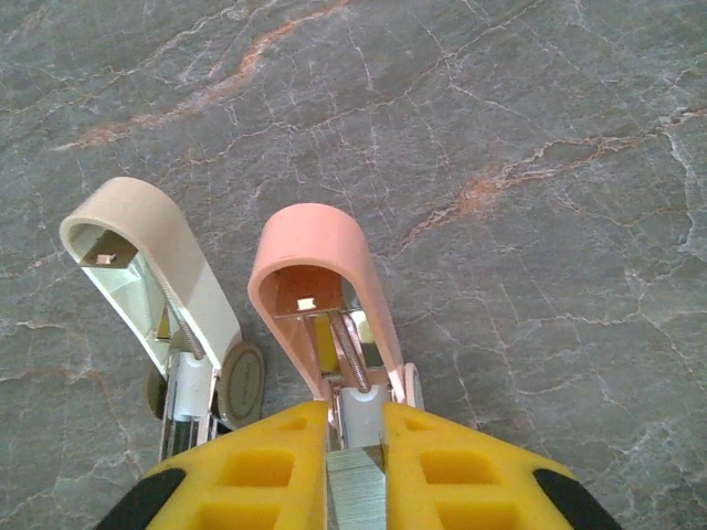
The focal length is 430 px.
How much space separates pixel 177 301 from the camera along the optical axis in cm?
10.3

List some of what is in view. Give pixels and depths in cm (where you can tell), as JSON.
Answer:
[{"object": "beige stapler", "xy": [155, 265], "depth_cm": 9.4}, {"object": "pink stapler", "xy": [320, 276]}]

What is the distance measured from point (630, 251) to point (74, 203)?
211mm

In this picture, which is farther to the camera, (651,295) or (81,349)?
(81,349)

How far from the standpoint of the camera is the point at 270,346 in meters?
0.15

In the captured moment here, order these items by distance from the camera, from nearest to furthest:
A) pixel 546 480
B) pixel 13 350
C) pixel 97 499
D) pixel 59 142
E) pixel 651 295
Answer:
1. pixel 546 480
2. pixel 651 295
3. pixel 97 499
4. pixel 13 350
5. pixel 59 142

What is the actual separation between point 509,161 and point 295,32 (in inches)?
4.16

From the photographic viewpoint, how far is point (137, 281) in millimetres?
112

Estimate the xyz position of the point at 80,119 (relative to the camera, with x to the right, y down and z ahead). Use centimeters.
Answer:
(-12.6, -6.4, 19.5)

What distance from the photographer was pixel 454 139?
15.2 centimetres

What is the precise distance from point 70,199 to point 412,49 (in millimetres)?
156

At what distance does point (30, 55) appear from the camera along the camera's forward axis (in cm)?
21.4

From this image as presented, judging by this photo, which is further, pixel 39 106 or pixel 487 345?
pixel 39 106

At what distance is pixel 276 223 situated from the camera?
82 millimetres

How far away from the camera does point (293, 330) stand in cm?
9.1

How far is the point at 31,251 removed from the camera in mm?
181

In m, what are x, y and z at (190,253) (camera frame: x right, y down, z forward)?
(-0.041, -0.002, 0.105)

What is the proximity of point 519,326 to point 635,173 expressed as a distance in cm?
6.1
